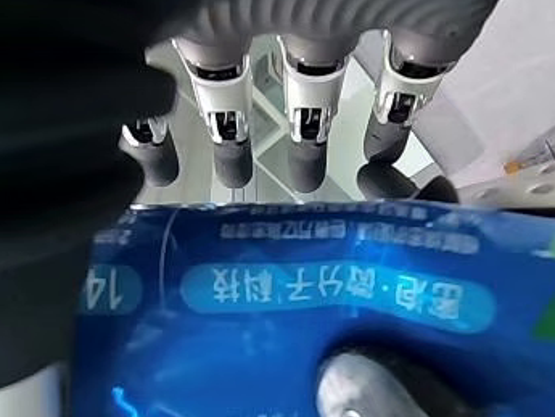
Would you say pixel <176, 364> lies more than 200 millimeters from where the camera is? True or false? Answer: False
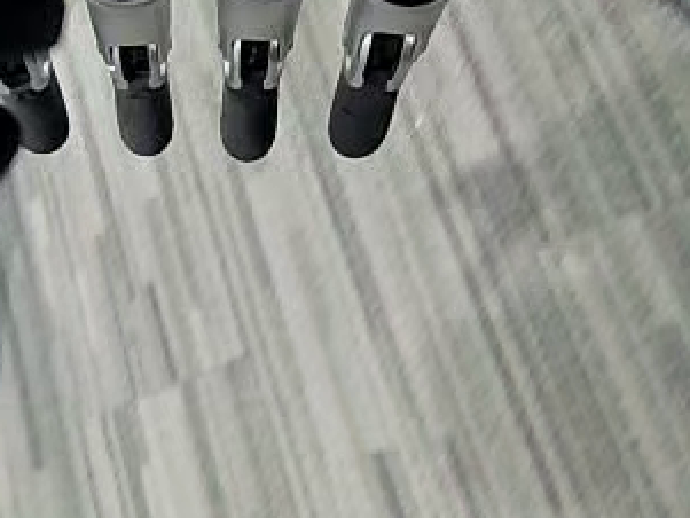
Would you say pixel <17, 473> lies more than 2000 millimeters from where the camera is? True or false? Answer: False
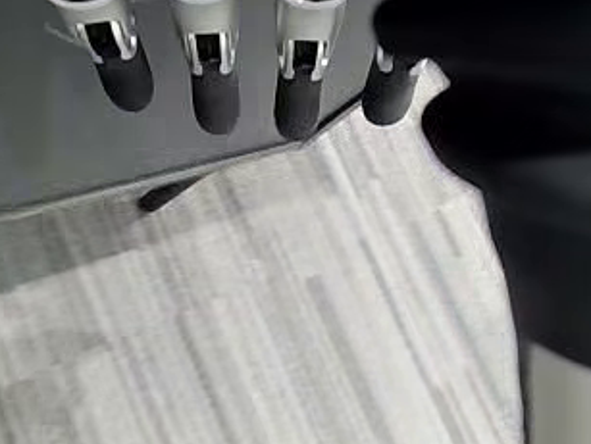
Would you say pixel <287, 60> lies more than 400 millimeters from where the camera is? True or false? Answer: False
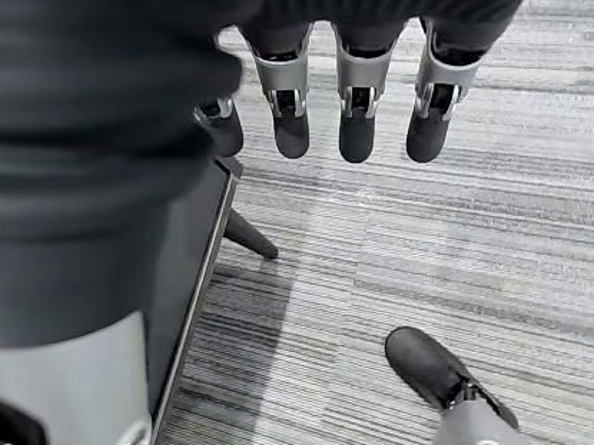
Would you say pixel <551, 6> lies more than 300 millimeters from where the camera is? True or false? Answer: True
